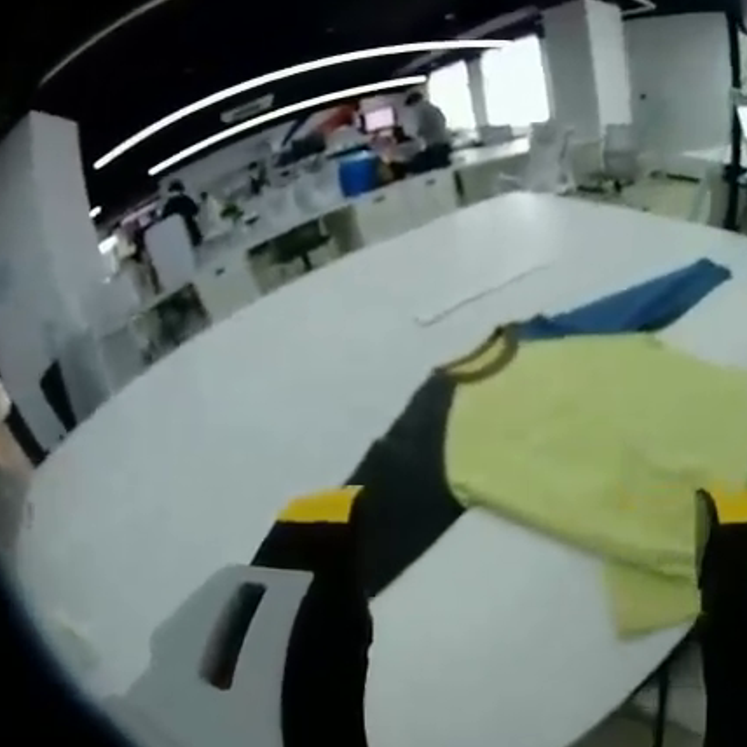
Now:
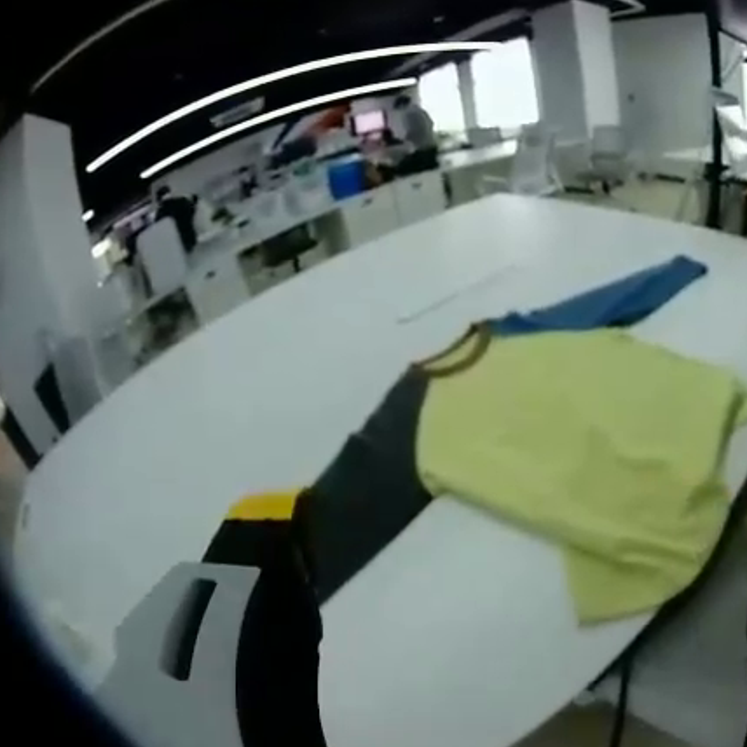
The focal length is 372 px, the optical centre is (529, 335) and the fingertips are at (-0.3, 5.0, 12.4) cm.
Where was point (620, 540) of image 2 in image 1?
[662, 551]
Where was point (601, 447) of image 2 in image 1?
[635, 457]
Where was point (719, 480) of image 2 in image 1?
out of view
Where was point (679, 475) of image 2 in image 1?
[715, 485]
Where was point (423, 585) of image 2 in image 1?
[458, 600]
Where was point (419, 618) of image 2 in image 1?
[456, 633]
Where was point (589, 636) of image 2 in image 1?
[630, 646]
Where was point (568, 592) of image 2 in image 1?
[609, 604]
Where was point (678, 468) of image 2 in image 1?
[713, 478]
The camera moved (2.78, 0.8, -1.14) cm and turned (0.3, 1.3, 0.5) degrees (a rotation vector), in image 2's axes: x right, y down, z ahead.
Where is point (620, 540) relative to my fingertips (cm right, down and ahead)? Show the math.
Same point in image 1: (662, 551)
Lens distortion: too large to triangulate
Depth ≈ 26.8 cm
Right of the camera ≈ 7.6 cm
Down from the camera ≈ 16.9 cm
From the fingertips = (right, down, depth) - fingertips = (7.6, 16.9, 26.8) - (-0.3, 5.0, 12.4) = (7.9, 11.9, 14.4) cm
Between the fingers? no
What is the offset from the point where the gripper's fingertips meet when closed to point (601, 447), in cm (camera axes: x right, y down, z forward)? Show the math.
Same point in image 1: (635, 457)
Lens distortion: too large to triangulate
Depth ≈ 36.1 cm
Right of the camera ≈ 7.3 cm
Down from the camera ≈ 11.4 cm
From the fingertips = (right, down, depth) - fingertips = (7.3, 11.4, 36.1) - (-0.3, 5.0, 12.4) = (7.6, 6.4, 23.7) cm
Between the fingers? no
